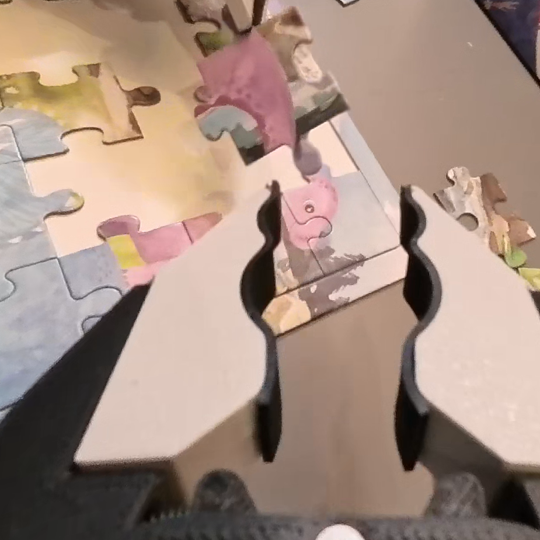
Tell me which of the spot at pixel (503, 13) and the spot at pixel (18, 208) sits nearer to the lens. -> It's the spot at pixel (18, 208).
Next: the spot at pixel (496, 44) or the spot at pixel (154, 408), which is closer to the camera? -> The spot at pixel (154, 408) is nearer the lens.
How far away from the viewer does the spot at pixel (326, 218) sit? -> Looks like 221 millimeters.
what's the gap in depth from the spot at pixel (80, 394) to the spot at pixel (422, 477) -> By about 103 millimeters.
